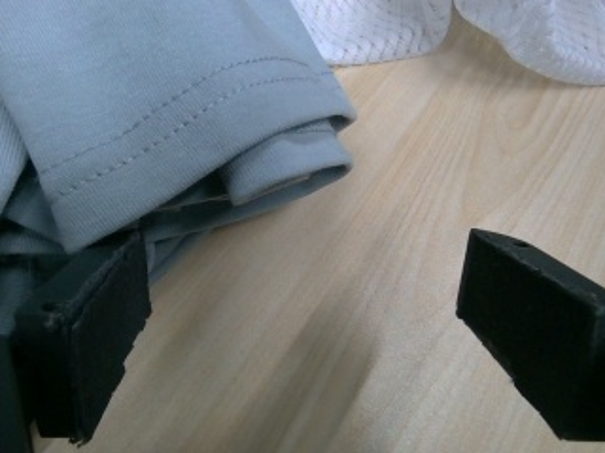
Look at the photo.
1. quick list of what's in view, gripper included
grey-blue fabric, white textured fabric, wood-look surface, two black gripper jaws
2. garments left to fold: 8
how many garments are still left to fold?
There are 8 garments left to fold.
3. Depth estimate for the point at (x=10, y=314), please. [mm] A rough figure will do. Just the number.
92
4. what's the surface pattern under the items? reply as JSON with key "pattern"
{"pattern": "wood grain"}
5. Please identify which of the point at (x=581, y=193) and the point at (x=422, y=304) is nearest the camera.
point at (x=422, y=304)
6. Find which of the point at (x=303, y=291) and the cloth seen at (x=10, y=121) lies farther from the camera.
point at (x=303, y=291)
7. What depth would a depth sensor at the camera report for the point at (x=432, y=68)? [mm] A rough figure will do. Just the number.
181
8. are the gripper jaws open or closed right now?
open
